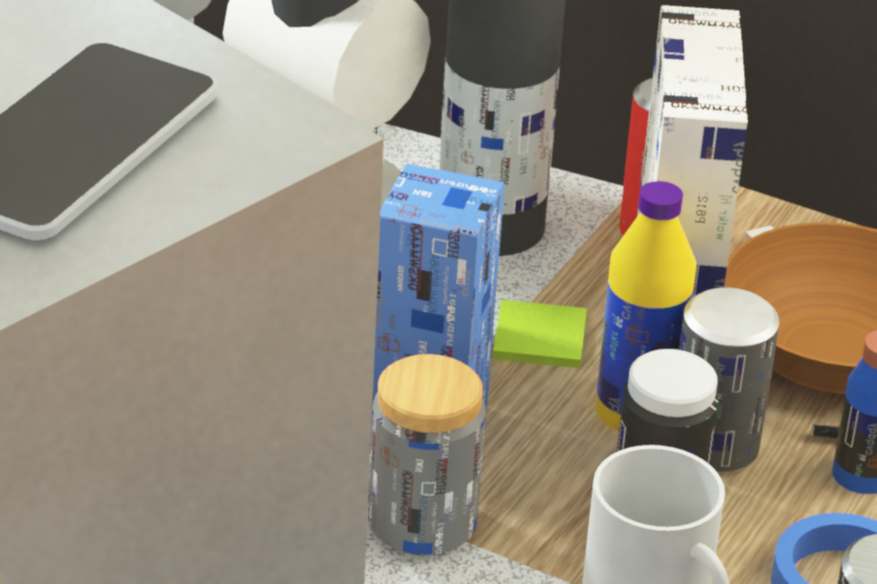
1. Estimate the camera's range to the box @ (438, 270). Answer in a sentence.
The camera is separated from the box @ (438, 270) by 5.8 ft.
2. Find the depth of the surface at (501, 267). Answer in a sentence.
Measured from the camera, the surface at (501, 267) is 6.8 ft away.
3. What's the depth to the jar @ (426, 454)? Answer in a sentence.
The z-distance from the camera to the jar @ (426, 454) is 5.7 ft.
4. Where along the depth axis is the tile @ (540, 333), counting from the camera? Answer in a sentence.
The camera is separated from the tile @ (540, 333) by 6.5 ft.
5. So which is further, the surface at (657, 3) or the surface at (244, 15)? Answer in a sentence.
Between the surface at (657, 3) and the surface at (244, 15), the greater distance from the camera belongs to the surface at (657, 3).
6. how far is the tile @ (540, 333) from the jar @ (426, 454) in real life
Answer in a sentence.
The 3D distance between the jar @ (426, 454) and the tile @ (540, 333) comes to 0.9 ft.
